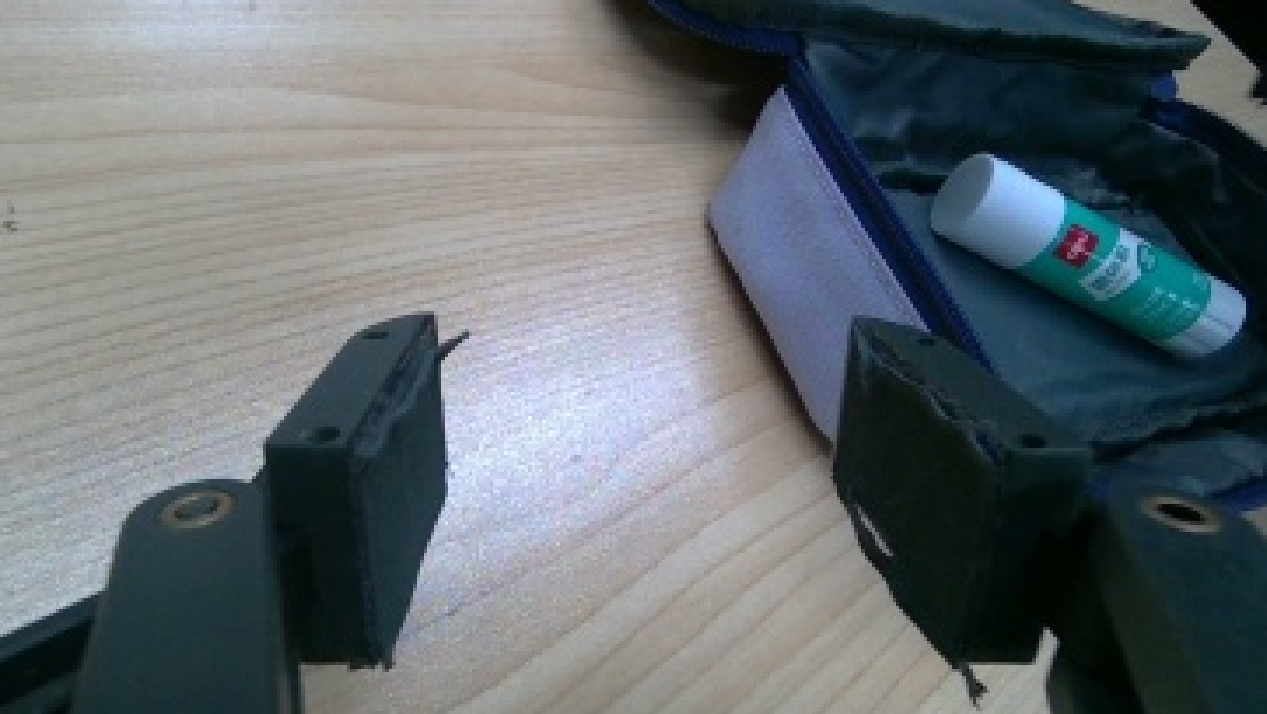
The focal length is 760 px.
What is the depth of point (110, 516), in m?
0.118
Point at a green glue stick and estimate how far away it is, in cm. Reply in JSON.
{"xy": [999, 215], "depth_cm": 21.2}
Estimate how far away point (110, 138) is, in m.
0.149
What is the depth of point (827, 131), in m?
0.174
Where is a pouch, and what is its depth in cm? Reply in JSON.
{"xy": [953, 64], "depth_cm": 22.9}
